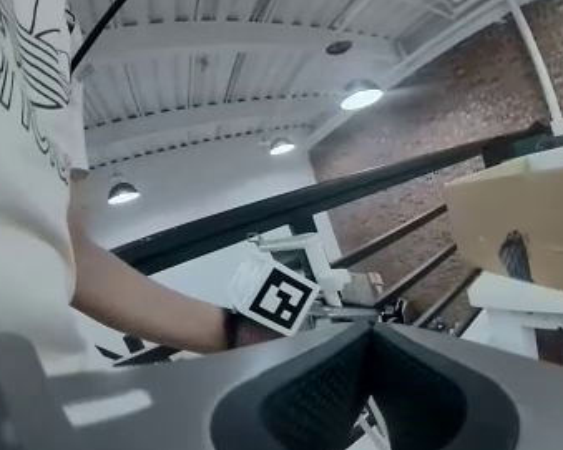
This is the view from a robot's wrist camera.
Input: Please tell me the depth of the point at (258, 29) as seen from the camera. No need to be exact.
Output: approx. 2.2m
Input: If you stretched a string from the point at (243, 80) straight to the point at (216, 57), how long would it be? No need to be exact.
Output: approx. 0.6m
Input: The point at (414, 14) is how far from the camera? No need to be exact.
Output: approx. 2.1m
Input: How far from the camera would you say the point at (243, 80) is? No need to be exact.
Output: approx. 3.1m
Input: If I'm looking through this camera, how far away is the point at (308, 102)? No need to be exact.
Output: approx. 4.0m
Input: The point at (366, 229) or the point at (216, 57): which one is nearer the camera?
Output: the point at (216, 57)
